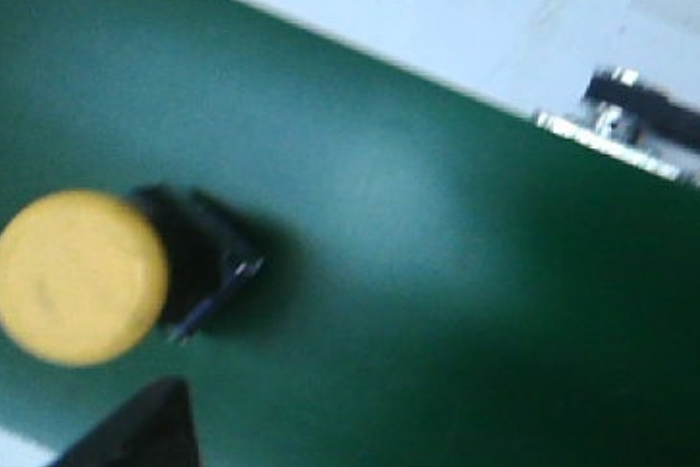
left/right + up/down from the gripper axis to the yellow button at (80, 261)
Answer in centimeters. Left 9.6 cm, then down 2.6 cm.
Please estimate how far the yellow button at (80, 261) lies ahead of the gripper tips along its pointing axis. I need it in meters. 0.106 m.
